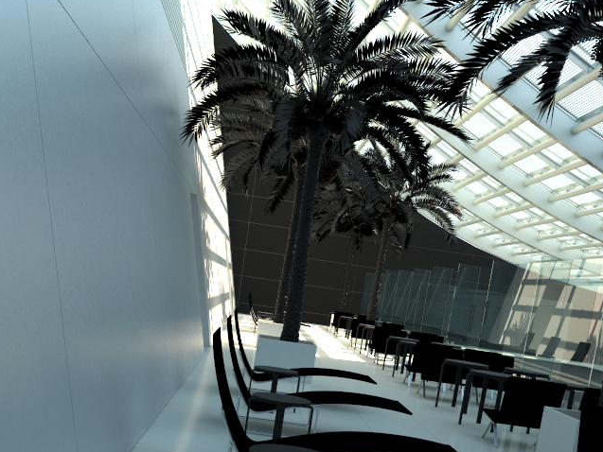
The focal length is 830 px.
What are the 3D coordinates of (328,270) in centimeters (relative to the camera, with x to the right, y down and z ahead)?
(128, 210, 3905)

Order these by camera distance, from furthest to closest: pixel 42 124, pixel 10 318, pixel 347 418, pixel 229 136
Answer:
pixel 229 136 > pixel 347 418 > pixel 42 124 > pixel 10 318

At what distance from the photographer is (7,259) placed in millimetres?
3931

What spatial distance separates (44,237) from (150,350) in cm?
394

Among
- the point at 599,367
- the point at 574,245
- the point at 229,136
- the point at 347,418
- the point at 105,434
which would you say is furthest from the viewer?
the point at 574,245

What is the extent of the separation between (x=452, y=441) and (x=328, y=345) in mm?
14715

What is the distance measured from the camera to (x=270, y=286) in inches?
1530

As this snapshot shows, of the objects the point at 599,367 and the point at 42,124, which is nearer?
the point at 42,124

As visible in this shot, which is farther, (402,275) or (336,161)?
(402,275)

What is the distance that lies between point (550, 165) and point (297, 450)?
20198 millimetres

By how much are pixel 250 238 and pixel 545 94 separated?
31.7 m

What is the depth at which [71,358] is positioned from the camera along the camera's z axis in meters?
4.97

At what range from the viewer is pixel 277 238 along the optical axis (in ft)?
128

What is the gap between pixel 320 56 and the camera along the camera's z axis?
14.1 metres

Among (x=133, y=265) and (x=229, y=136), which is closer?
(x=133, y=265)

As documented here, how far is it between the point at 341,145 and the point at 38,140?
8.16m

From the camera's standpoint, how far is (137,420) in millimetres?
7181

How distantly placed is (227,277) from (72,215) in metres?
26.3

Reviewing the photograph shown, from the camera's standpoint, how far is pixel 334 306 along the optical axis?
38943 millimetres

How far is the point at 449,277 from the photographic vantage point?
22457 millimetres

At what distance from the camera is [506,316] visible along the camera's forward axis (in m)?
16.7

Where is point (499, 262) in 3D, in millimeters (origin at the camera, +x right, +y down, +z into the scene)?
(3933, 740, 16796)

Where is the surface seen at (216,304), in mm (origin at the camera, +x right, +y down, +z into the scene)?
(-2268, 2050, 22008)
